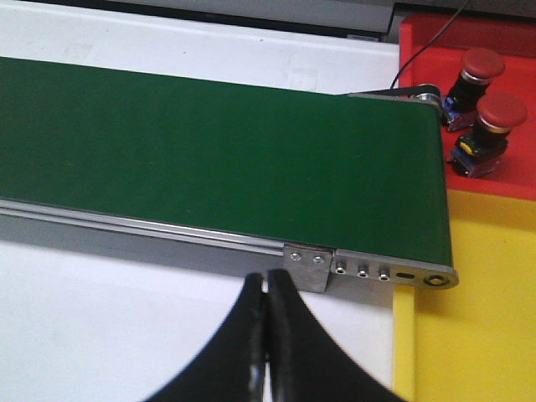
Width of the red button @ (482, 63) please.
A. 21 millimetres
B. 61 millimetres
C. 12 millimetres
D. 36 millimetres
D. 36 millimetres

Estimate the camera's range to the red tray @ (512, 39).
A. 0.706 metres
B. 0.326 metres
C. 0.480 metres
C. 0.480 metres

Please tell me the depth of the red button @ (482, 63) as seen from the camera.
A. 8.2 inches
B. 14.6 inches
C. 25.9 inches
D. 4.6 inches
B. 14.6 inches

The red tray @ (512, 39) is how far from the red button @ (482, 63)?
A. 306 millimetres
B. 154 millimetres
B. 154 millimetres

